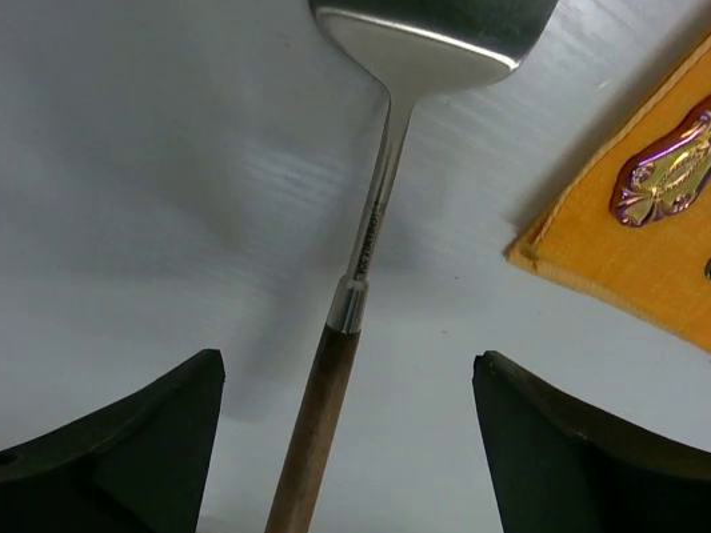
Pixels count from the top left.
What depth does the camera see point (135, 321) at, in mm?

187

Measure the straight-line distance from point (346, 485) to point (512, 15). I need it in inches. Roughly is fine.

9

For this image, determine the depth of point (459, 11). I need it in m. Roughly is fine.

0.13

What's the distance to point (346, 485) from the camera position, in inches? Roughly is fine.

10

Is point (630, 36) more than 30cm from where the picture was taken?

no

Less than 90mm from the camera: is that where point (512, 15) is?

no

